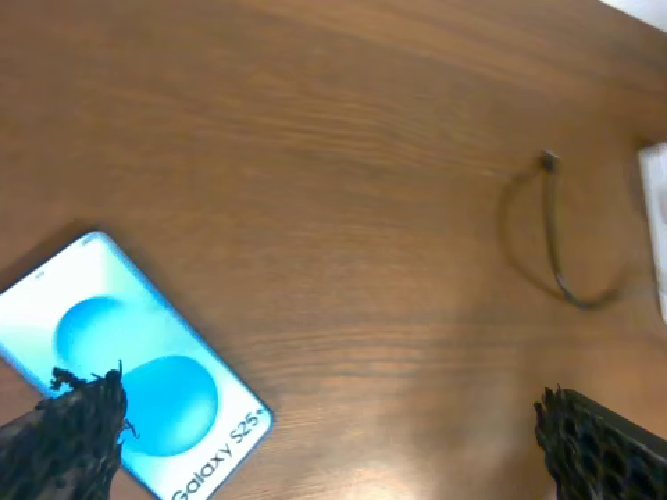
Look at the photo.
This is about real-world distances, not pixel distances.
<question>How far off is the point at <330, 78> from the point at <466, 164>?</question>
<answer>Looks like 5.7 inches.</answer>
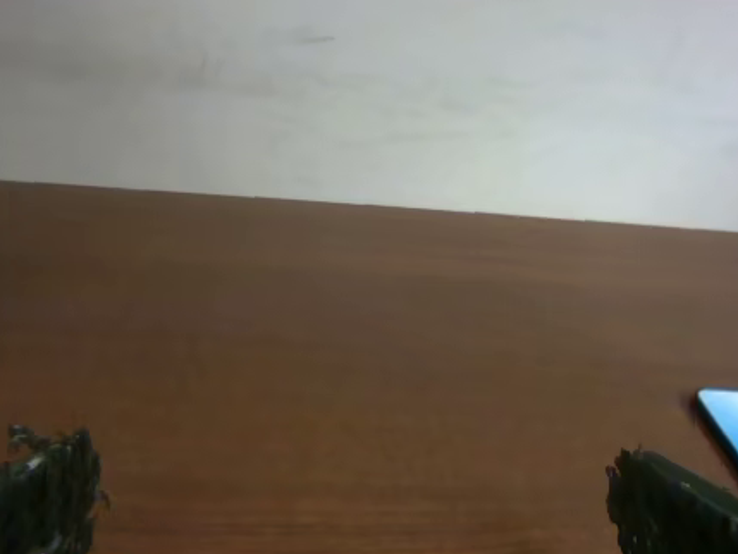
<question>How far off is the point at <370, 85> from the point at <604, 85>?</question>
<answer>Looks like 9.3 inches.</answer>
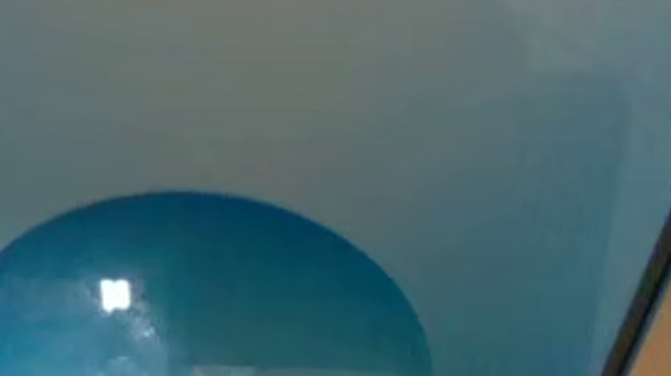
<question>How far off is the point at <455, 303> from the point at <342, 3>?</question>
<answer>Looks like 1.0 inches.</answer>
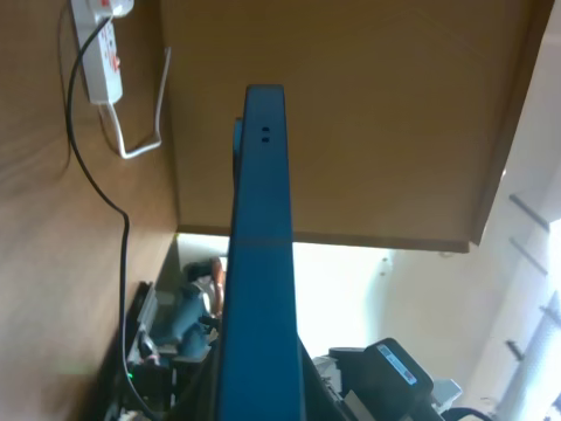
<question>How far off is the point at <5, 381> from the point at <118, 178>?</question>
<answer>Looks like 12.7 inches.</answer>
